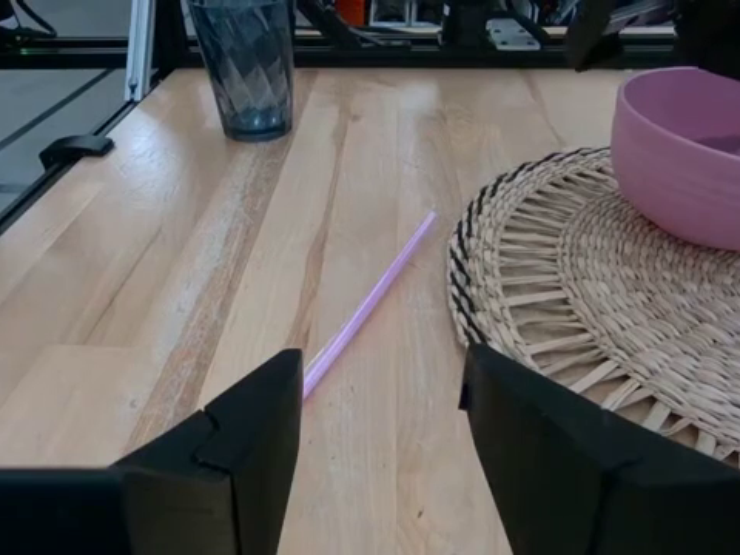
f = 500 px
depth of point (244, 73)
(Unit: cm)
Approx. 41.2 cm.

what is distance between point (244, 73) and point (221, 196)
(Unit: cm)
Approx. 11.6 cm.

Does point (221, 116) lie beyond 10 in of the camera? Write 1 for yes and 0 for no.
1

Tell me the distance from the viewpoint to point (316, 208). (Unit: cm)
Approx. 36.3 cm.

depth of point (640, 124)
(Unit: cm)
Approx. 28.4 cm.

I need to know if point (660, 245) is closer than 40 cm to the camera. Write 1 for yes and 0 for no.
1

